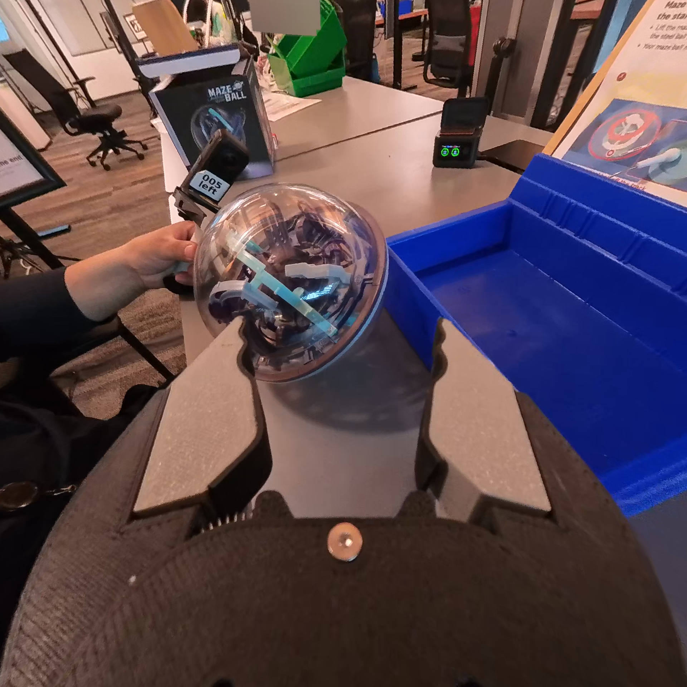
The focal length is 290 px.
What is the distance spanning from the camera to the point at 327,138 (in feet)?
2.376

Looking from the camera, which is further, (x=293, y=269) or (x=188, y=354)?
(x=188, y=354)

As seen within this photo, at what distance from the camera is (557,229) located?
0.303 meters

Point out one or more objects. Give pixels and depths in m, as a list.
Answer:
- instruction sheet (632, 111): 0.270 m
- grey table (371, 174): 0.565 m
- maze ball (290, 278): 0.185 m
- blue bin (539, 316): 0.296 m
- green bin (312, 55): 0.972 m

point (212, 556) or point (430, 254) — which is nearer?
point (212, 556)

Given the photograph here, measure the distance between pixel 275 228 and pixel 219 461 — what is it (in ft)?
0.539

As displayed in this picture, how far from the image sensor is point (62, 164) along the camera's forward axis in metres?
3.736

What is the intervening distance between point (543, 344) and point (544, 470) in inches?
10.01

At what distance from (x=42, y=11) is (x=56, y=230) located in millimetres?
5702

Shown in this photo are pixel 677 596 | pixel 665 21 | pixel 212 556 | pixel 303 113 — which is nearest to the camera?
pixel 212 556

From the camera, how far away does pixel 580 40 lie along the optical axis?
3069 millimetres

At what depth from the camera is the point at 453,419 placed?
79 mm

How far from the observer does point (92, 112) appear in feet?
10.229

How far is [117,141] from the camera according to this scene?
11.324ft

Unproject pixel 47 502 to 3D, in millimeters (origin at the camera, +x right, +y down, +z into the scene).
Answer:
(-276, 148, 268)

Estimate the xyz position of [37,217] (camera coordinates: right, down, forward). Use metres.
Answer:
(-2.877, -1.181, 2.706)

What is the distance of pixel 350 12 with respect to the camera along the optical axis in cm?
173.8

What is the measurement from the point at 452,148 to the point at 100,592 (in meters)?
0.652
